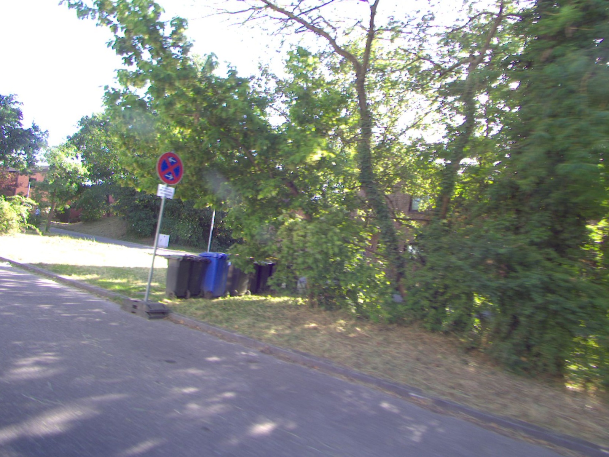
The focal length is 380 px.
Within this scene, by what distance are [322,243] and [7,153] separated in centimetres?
3162

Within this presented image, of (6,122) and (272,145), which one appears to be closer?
(272,145)

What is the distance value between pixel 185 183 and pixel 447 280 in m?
5.91

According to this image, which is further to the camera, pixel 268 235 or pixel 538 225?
pixel 268 235

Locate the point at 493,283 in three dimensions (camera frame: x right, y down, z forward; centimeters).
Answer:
(269, 76, 528)

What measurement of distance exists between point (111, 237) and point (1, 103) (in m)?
13.3

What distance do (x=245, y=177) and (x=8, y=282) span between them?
5356 millimetres

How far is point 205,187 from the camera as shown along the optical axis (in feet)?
32.3

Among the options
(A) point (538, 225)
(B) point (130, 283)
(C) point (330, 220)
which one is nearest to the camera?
(A) point (538, 225)

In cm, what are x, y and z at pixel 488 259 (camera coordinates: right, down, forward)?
(272, 43, 552)

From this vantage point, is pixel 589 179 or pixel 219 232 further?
pixel 219 232

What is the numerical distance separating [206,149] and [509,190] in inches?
222

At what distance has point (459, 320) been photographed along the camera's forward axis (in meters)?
6.72

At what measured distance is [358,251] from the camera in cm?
879

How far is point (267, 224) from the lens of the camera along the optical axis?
24.8ft

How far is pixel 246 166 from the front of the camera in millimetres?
8389

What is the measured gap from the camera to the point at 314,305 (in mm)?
8177

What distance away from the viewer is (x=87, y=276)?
9.57 metres

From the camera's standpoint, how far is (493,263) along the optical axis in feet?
17.4

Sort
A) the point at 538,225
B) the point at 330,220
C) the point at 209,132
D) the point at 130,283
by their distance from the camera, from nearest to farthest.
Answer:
the point at 538,225
the point at 209,132
the point at 330,220
the point at 130,283

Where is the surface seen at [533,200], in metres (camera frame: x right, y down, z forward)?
(3.65, -0.43, 5.98)

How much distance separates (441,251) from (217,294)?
5.05 metres

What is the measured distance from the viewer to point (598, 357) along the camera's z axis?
5.03 m
